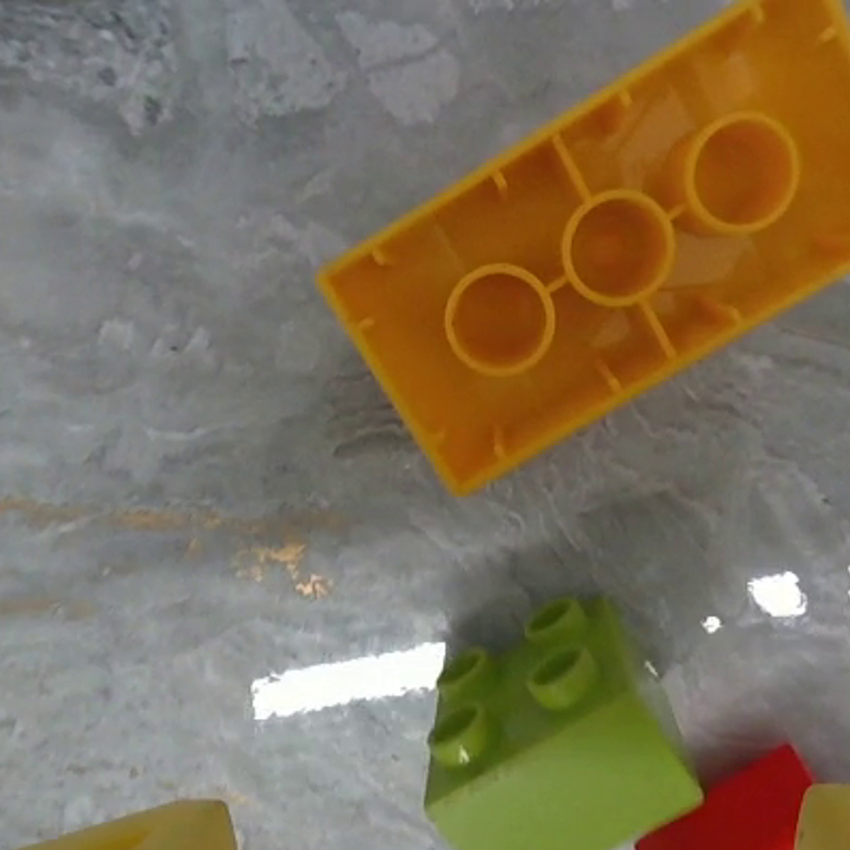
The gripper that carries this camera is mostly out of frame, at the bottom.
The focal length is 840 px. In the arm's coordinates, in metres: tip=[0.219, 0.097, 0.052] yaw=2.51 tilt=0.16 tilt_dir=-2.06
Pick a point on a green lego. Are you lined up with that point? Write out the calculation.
Green lego: at (557, 750)
Spot straight below the gripper: (516, 767)
Offset right in the picture ~ 0.005 m
Offset up in the picture ~ 0.002 m
Picture right, in the arm's axes = (cos(yaw), sin(yaw)) = (cos(2.51), sin(2.51)) = (-0.807, 0.590)
Picture up, in the arm's axes = (-sin(yaw), cos(yaw)) = (-0.590, -0.807)
Move = offset right * picture right + offset up * picture up = 0.005 * (-0.807, 0.590) + 0.002 * (-0.590, -0.807) = (-0.005, 0.001) m
New position = tip + move = (0.219, 0.097) + (-0.005, 0.001) = (0.214, 0.098) m
Distance to move = sqrt((-0.005)**2 + 0.001**2) = 0.005 m
Lined up (within 0.02 m)? 0.005 < 0.02, so yes
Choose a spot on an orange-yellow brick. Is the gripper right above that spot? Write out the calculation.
Orange-yellow brick: at (733, 176)
Spot straight below the gripper: (516, 767)
Offset right in the picture ~ 0.026 m
Offset up in the picture ~ 0.071 m
Picture right, in the arm's axes = (cos(yaw), sin(yaw)) = (cos(2.51), sin(2.51)) = (-0.807, 0.590)
Picture up, in the arm's axes = (-sin(yaw), cos(yaw)) = (-0.590, -0.807)
Move = offset right * picture right + offset up * picture up = 0.026 * (-0.807, 0.590) + 0.071 * (-0.590, -0.807) = (-0.063, -0.042) m
New position = tip + move = (0.219, 0.097) + (-0.063, -0.042) = (0.156, 0.055) m
Distance to move = sqrt((-0.063)**2 + (-0.042)**2) = 0.076 m
Lined up (within 0.02 m)? 0.076 >= 0.02, so no
